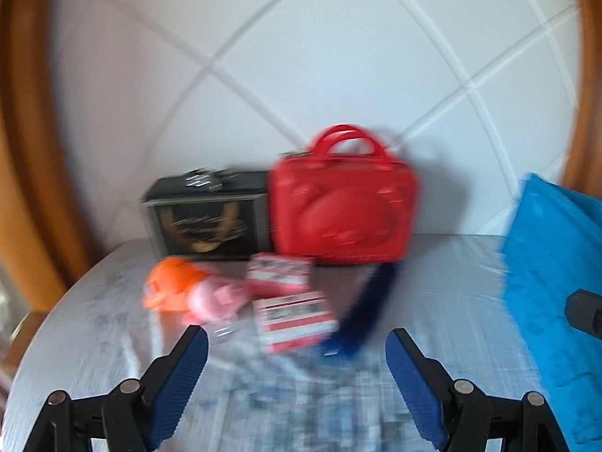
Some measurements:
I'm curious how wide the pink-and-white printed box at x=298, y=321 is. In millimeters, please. Around 118mm
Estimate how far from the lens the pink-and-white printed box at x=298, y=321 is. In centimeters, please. Around 42cm
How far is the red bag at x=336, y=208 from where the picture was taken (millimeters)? Around 483mm
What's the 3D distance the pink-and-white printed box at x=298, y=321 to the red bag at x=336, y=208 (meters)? Around 0.21m
